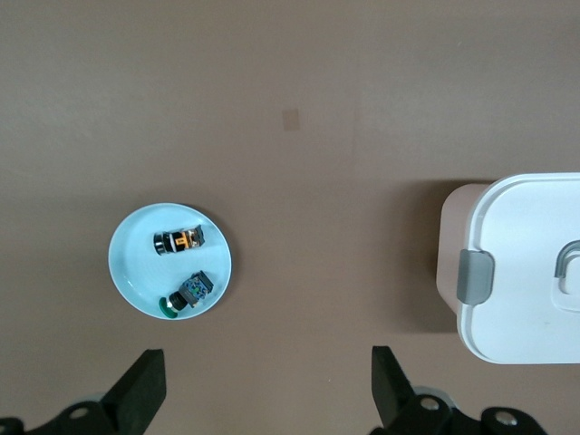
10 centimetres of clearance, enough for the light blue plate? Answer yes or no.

no

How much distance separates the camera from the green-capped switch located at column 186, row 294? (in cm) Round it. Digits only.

52

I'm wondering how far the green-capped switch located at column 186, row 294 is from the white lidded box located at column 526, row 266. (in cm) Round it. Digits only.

45

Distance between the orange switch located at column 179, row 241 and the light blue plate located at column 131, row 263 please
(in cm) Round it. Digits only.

10

